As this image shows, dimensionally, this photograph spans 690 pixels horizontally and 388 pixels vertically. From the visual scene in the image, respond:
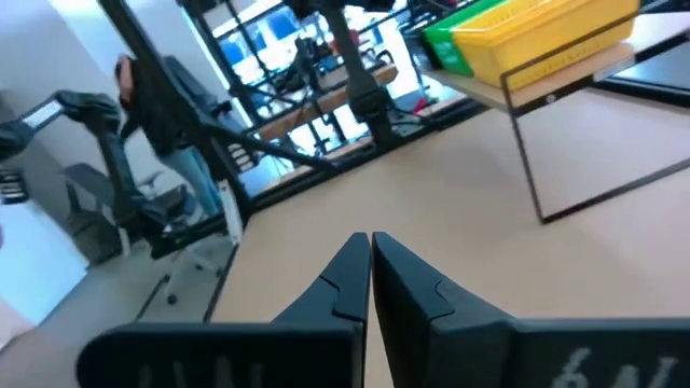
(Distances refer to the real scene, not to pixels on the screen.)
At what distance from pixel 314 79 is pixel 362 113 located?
1494 mm

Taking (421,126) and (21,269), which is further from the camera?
(21,269)

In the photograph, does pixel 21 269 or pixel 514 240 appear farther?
pixel 21 269

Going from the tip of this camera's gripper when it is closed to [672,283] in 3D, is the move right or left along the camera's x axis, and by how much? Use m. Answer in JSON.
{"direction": "right", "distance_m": 0.257}

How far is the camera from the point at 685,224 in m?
0.321

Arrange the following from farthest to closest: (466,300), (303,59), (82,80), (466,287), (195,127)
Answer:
(82,80), (303,59), (195,127), (466,287), (466,300)

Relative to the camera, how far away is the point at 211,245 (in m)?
0.822

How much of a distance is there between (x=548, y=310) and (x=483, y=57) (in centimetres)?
26.3

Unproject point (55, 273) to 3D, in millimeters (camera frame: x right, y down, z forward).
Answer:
(-2571, 709, 3083)

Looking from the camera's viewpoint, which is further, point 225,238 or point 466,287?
point 225,238

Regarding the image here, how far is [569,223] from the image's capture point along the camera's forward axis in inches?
15.08

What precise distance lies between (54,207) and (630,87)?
158.60 inches

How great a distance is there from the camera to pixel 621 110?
516 mm

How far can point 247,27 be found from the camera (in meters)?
3.042

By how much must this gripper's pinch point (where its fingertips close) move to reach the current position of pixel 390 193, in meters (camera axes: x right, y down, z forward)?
(0.073, -0.019, 0.522)

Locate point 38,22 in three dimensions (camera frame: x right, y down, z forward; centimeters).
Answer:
(-236.8, -132.9, 268.6)

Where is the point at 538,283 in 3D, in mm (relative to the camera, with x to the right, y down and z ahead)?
(188, 88, 337)

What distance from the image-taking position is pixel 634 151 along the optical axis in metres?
0.432

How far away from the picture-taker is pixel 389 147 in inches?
31.79

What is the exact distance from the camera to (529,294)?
33.2 cm

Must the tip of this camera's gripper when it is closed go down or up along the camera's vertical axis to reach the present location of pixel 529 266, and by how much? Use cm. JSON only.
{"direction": "down", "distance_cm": 5.7}

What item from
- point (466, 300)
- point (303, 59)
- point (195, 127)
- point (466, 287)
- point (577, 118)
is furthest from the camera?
point (303, 59)

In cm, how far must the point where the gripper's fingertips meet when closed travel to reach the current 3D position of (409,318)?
4.0

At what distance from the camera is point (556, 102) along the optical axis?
62.6 centimetres

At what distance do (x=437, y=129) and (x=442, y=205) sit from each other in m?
0.314

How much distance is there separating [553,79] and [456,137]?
1.221ft

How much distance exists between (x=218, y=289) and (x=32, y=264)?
134.24 inches
